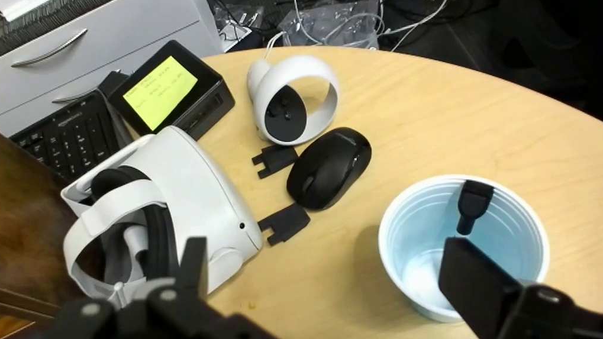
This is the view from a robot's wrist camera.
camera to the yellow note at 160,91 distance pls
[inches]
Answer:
around 20.2 inches
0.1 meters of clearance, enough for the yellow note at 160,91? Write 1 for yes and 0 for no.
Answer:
1
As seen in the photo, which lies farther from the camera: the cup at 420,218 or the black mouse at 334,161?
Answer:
the black mouse
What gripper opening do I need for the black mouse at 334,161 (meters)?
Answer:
around 0.059 meters
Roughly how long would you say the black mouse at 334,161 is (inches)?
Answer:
around 3.6 inches
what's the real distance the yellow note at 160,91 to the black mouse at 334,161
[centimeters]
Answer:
around 22.5 centimeters
